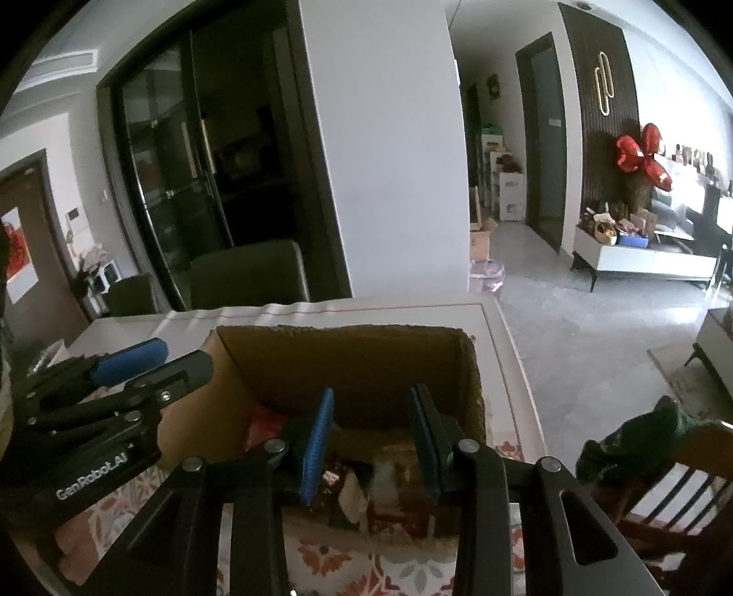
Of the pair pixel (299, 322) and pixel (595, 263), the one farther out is pixel (595, 263).
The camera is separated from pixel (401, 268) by 4.4 feet.
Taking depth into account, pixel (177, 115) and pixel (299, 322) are 5.2 feet apart.
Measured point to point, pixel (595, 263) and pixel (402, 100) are 5.5 feet apart.
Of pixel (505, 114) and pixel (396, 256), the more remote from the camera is pixel (505, 114).
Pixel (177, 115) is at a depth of 3.3 feet.
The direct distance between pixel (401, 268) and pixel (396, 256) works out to 0.2 feet.
